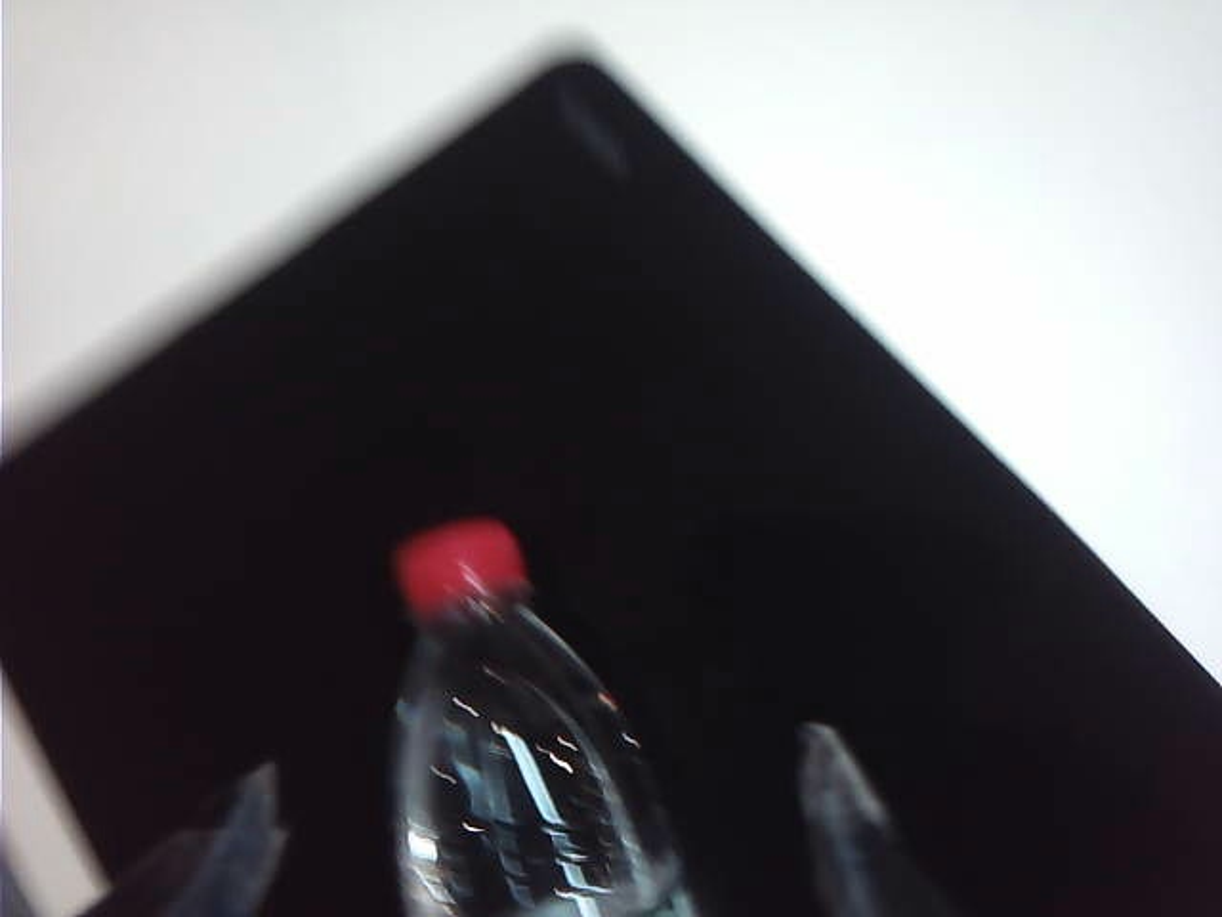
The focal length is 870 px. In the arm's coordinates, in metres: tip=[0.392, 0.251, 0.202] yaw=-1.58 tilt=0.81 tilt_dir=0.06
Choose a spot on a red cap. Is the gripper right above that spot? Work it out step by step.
Red cap: pixel (468, 558)
Spot straight below the gripper: (619, 737)
Error right in the image: about -0.040 m
Error up in the image: about 0.042 m
Image right, in the arm's axes = (cos(yaw), sin(yaw)) = (cos(-1.58), sin(-1.58)) = (-0.009, -1.000)
Image up, in the arm's axes = (-sin(yaw), cos(yaw)) = (1.000, -0.009)
Move = error right * image right + error up * image up = -0.040 * (-0.009, -1.000) + 0.042 * (1.000, -0.009) = (0.042, 0.040) m
Goal = tip + move = (0.392, 0.251) + (0.042, 0.040) = (0.434, 0.291) m
Length of the move = sqrt(0.042^2 + 0.040^2) = 0.058 m
Lined up (within 0.02 m)? 0.058 >= 0.02, so no
